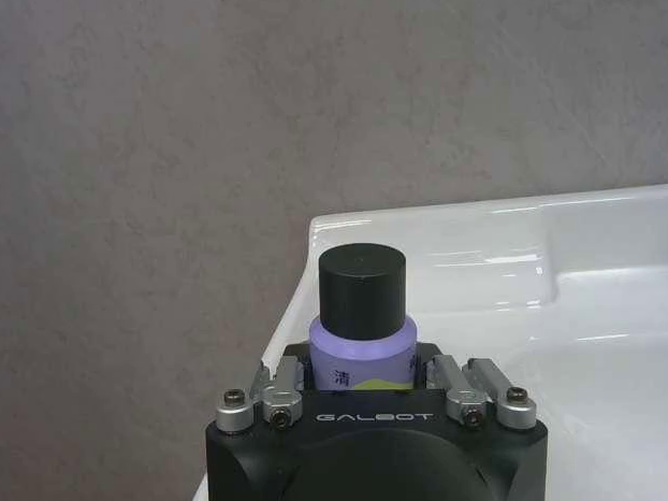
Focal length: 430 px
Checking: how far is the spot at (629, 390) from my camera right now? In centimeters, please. 27.1 centimeters
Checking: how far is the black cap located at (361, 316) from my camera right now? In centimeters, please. 16.4 centimeters
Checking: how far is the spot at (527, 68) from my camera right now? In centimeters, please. 35.5 centimeters
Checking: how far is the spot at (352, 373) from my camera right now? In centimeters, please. 16.5 centimeters
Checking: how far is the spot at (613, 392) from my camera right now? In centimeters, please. 27.0 centimeters
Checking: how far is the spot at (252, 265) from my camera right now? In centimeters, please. 47.0 centimeters
